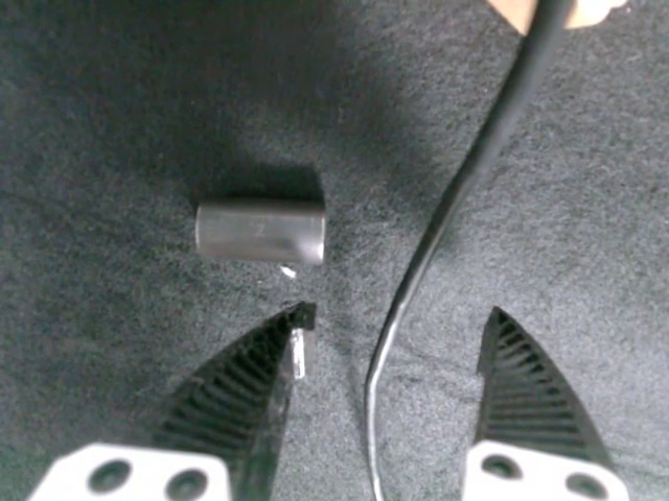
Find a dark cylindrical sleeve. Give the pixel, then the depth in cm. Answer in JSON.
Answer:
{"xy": [259, 233], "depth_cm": 15.4}

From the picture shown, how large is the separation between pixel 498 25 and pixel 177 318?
145 millimetres

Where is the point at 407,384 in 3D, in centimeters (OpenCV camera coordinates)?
(2.9, 5.4, 18.2)

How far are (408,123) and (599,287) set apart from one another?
90 millimetres

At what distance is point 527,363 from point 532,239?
7.1cm

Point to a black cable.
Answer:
(470, 177)

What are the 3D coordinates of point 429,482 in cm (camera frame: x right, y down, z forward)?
(4.1, 9.9, 19.7)

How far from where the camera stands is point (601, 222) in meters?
0.161

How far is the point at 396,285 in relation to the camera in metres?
0.170

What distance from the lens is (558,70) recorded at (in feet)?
0.478

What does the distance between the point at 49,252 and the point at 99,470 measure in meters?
0.117

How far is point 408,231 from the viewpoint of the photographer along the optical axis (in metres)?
0.163

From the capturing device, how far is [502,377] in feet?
0.328

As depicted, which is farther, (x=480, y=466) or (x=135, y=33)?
(x=135, y=33)

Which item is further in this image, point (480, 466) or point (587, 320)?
point (587, 320)

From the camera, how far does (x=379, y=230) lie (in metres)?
0.163

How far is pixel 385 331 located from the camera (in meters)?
0.175

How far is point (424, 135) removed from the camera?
15.3cm
